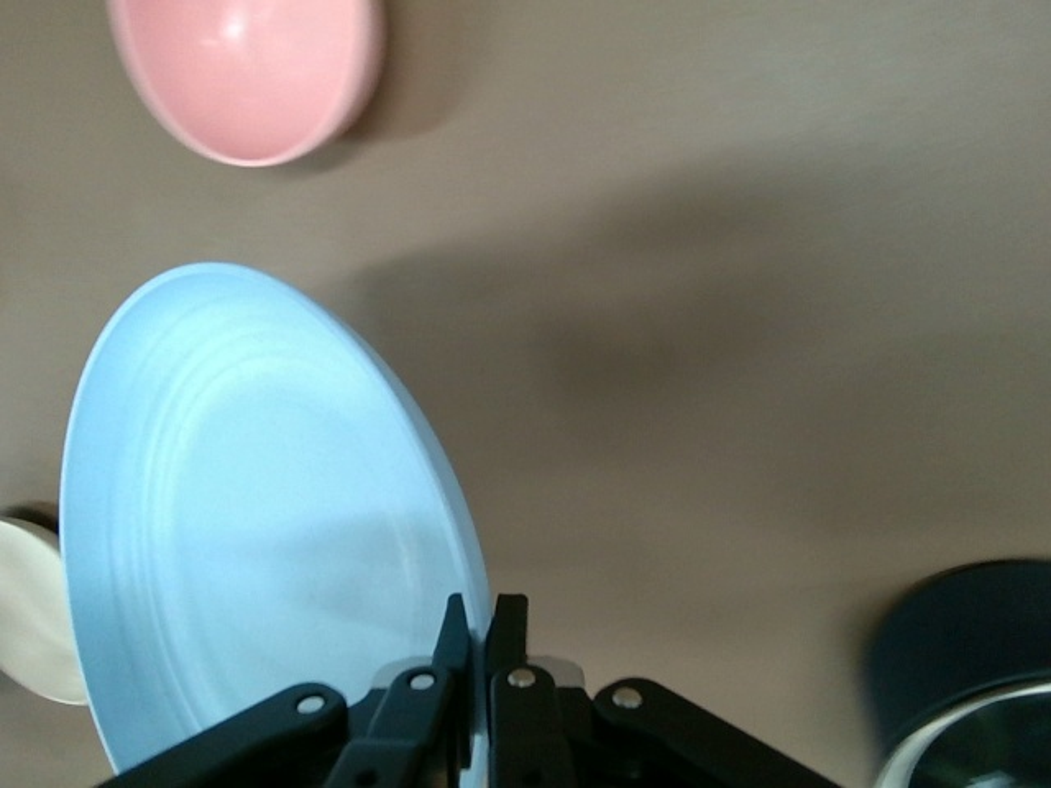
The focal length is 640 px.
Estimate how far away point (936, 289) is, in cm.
28.8
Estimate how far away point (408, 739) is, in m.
0.096
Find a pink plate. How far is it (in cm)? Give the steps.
Pixel: (253, 82)
Endpoints: (133, 82), (373, 82)
Size in the image = 373 − 133 = 240 px
Physical size ≈ 12.5 cm
Depth = focal length × physical size ÷ size in the image = 640 × 12.5 ÷ 240 = 33.3 cm
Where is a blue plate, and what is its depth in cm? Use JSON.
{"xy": [268, 534], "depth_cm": 22.1}
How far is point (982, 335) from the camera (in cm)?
28.9
